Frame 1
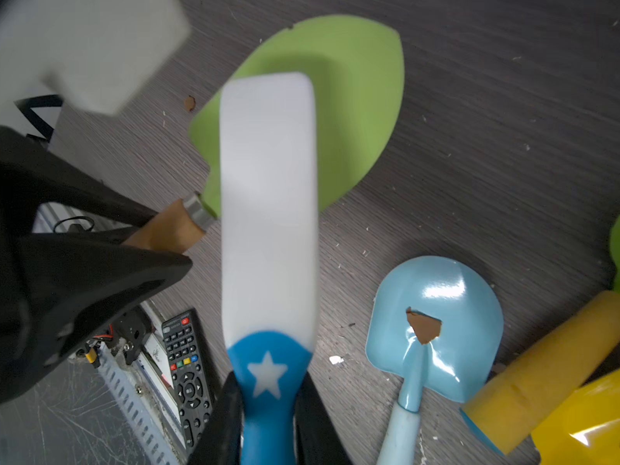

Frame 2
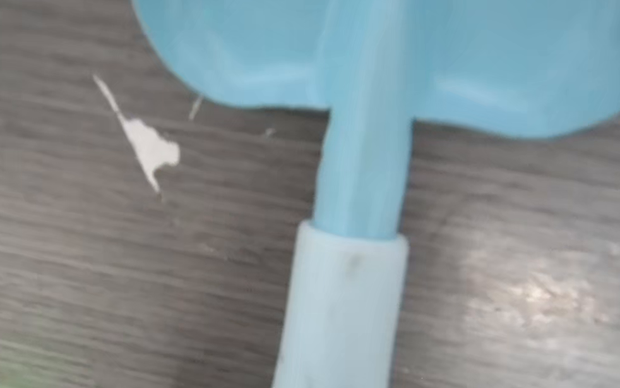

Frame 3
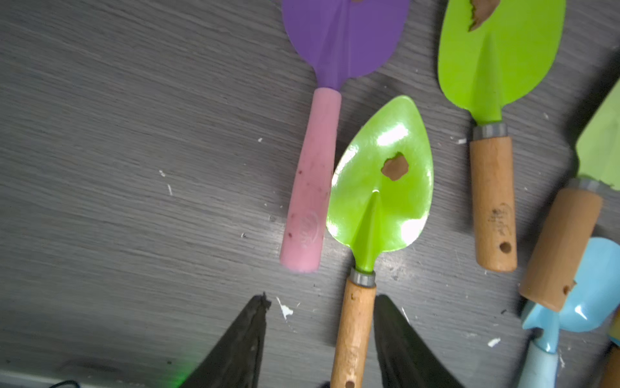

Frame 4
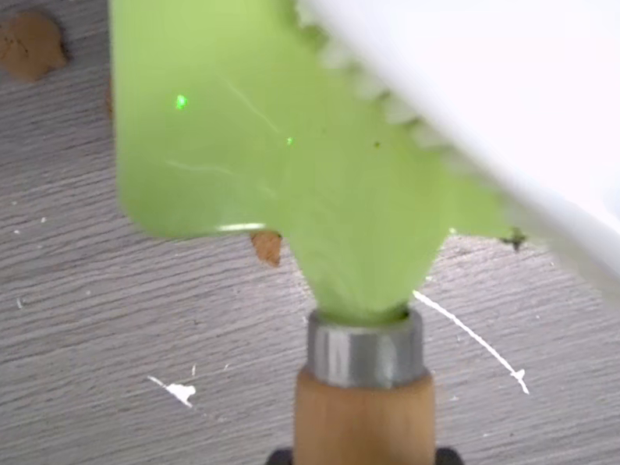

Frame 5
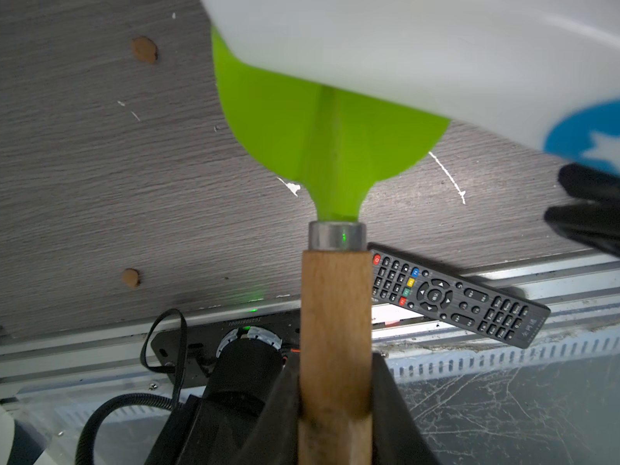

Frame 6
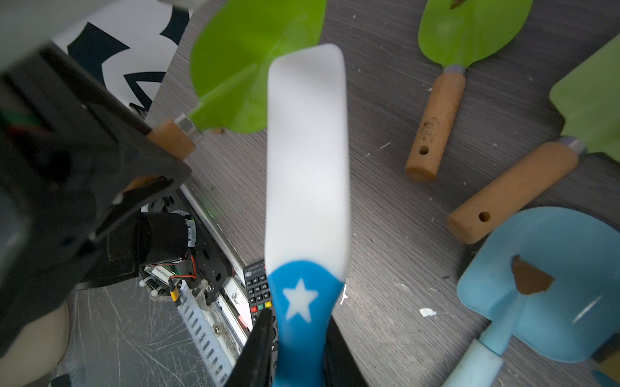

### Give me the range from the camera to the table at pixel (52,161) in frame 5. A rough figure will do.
Its depth is about 21 centimetres.

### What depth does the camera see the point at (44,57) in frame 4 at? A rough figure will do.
18 centimetres from the camera.

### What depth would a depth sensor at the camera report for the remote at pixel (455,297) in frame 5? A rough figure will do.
It's roughly 22 centimetres from the lens.

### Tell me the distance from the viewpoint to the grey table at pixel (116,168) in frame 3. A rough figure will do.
Its depth is about 14 centimetres.

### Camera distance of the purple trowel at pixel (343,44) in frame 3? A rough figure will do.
Looks like 12 centimetres.

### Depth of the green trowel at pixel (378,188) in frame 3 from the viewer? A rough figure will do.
The green trowel at pixel (378,188) in frame 3 sits about 14 centimetres away.

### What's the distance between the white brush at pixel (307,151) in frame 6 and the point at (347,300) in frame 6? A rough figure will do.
Around 17 centimetres, point to point.

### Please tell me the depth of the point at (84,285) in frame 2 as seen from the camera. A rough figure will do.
Somewhere near 8 centimetres.

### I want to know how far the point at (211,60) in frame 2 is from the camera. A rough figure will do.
Looks like 7 centimetres.

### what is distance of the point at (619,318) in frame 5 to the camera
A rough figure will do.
24 centimetres, roughly.

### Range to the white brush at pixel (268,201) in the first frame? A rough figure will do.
The camera is 8 centimetres from the white brush at pixel (268,201) in the first frame.

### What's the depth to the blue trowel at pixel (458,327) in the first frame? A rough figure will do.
Somewhere near 18 centimetres.

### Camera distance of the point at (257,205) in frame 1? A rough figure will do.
It's about 8 centimetres away.

